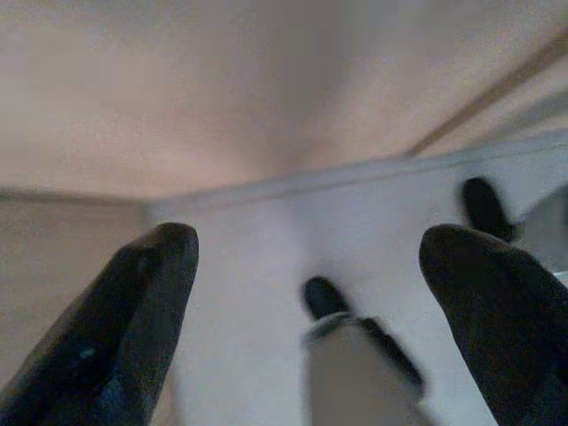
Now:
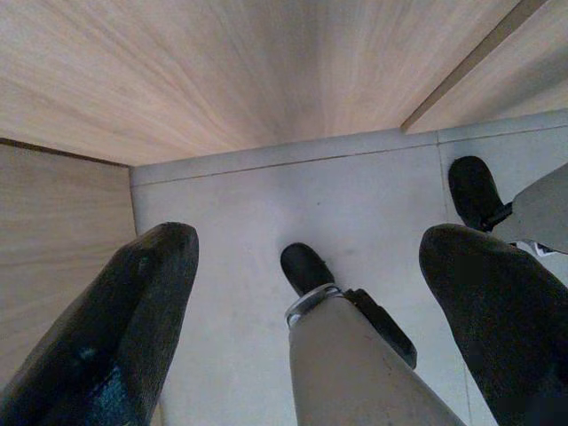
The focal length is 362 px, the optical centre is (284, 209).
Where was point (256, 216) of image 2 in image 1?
[270, 245]
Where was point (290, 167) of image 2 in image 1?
[302, 195]
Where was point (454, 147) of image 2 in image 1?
[463, 169]
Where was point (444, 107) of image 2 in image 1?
[454, 135]
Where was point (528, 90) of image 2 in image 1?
[536, 116]
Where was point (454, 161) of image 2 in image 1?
[464, 181]
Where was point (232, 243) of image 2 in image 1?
[248, 273]
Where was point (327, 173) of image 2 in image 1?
[338, 200]
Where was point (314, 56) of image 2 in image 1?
[336, 106]
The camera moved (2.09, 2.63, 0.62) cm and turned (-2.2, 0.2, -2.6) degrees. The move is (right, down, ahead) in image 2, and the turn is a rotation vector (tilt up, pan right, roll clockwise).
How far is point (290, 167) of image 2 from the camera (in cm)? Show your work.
Match in image 1: (302, 195)
Lens distortion: small
Corrected for the turn = (302, 195) rotated by (2.2, -0.2, 2.6) degrees = (302, 182)
Disparity in y = 182 − 167 = 15 px
Pixels from centre = 182 − 209 = -27 px
Depth = (focal length × move down − pixels from centre × move ahead) ÷ disparity = (362 × 2.63 − (-27) × 0.62) ÷ 15 = (952.06 − (-16.74)) ÷ 15 = 968.8 ÷ 15 = 64.6 cm
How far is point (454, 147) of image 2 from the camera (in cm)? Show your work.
Match in image 1: (463, 169)
Lens distortion: small
Corrected for the turn = (463, 169) rotated by (2.2, -0.2, 2.6) degrees = (464, 163)
Disparity in y = 163 − 147 = 16 px
Pixels from centre = 163 − 209 = -46 px
Depth = (focal length × move down − pixels from centre × move ahead) ÷ disparity = (362 × 2.63 − (-46) × 0.62) ÷ 16 = (952.06 − (-28.52)) ÷ 16 = 980.58 ÷ 16 = 61.3 cm
